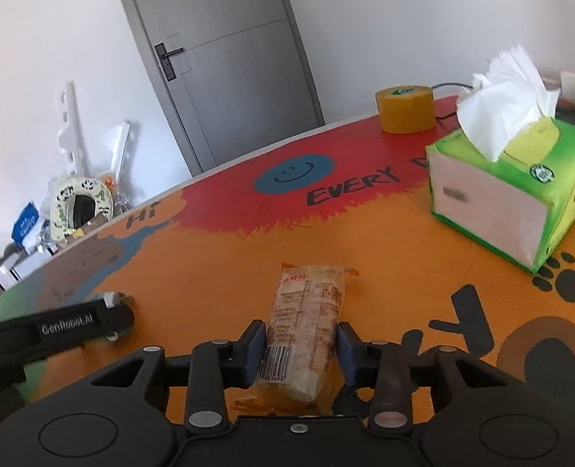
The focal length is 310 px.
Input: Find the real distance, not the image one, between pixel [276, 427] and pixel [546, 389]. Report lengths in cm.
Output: Roughly 13.9cm
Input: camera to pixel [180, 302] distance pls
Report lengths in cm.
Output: Roughly 23.7cm
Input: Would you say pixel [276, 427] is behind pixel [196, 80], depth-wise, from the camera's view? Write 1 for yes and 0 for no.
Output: 0
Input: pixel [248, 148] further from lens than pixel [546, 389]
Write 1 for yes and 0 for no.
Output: 1
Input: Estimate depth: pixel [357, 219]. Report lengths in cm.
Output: Roughly 25.5cm
